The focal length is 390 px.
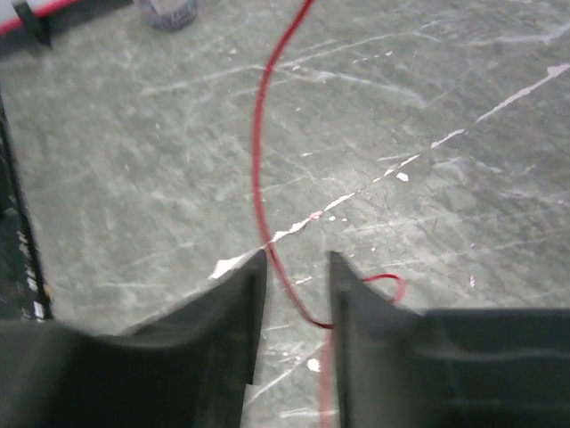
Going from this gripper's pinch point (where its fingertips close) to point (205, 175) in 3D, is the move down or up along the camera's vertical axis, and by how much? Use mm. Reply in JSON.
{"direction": "up", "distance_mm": 48}

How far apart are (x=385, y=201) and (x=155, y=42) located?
28.5cm

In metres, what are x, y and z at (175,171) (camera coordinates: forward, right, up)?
(0.311, -0.085, 0.033)

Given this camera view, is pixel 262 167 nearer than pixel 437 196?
No

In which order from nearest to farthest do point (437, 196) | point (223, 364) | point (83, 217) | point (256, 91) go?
point (223, 364)
point (437, 196)
point (83, 217)
point (256, 91)

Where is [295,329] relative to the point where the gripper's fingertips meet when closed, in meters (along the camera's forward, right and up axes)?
(0.089, 0.002, -0.053)

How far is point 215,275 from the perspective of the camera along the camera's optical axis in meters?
0.264

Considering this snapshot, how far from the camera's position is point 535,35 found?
12.44 inches

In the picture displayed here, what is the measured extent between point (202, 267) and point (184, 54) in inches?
8.65

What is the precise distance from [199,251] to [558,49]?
0.334m

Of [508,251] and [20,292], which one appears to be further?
[20,292]

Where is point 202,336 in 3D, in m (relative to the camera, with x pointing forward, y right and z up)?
(0.068, -0.014, -0.021)

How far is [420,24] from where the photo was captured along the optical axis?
0.344m

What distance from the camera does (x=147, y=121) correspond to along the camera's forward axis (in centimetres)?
34.2

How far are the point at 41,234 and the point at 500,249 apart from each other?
329mm

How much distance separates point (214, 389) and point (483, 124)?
288 mm

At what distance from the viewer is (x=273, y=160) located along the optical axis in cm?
30.0

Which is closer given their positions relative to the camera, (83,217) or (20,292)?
(20,292)

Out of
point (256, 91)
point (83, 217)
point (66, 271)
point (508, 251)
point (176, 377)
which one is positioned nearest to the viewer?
point (176, 377)

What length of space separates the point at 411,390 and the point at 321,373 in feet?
0.664

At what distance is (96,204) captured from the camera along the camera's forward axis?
30.9 cm

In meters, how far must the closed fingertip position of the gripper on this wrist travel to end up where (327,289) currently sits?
0.104

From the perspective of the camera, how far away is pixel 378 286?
0.241m

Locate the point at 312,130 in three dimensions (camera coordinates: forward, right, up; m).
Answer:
(0.307, 0.022, 0.066)

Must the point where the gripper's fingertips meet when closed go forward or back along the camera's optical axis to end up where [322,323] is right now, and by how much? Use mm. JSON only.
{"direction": "forward", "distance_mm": 88}

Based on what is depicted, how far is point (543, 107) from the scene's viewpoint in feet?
0.923

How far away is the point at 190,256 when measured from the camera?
0.274 m
